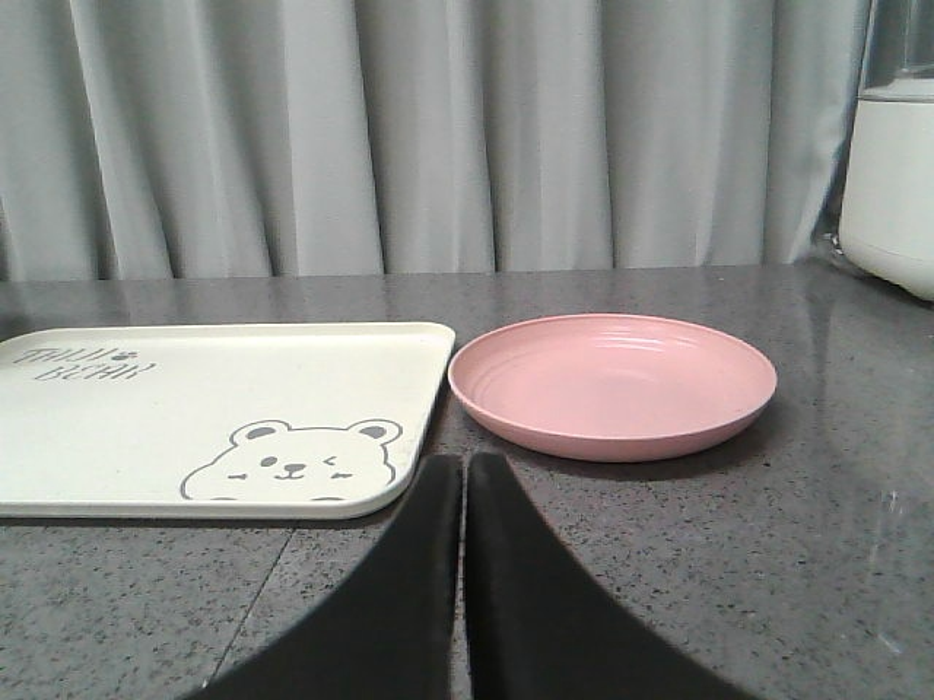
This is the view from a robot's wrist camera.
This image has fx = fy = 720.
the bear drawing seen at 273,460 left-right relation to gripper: left
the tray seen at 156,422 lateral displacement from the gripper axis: 0.197m to the left
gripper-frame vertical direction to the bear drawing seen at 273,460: down
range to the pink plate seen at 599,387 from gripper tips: 0.370m
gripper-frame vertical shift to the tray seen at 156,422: 0.156m down
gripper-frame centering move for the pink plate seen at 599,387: 0.091m to the right, 0.139m down
